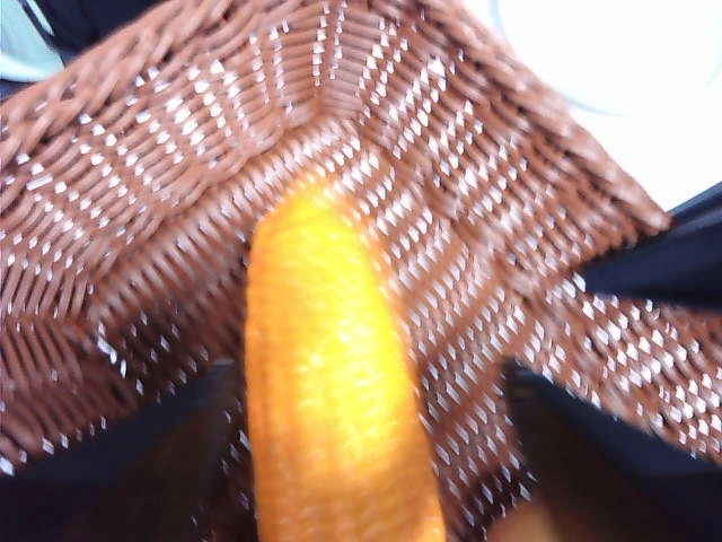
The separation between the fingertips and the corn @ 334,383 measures 0.010m.
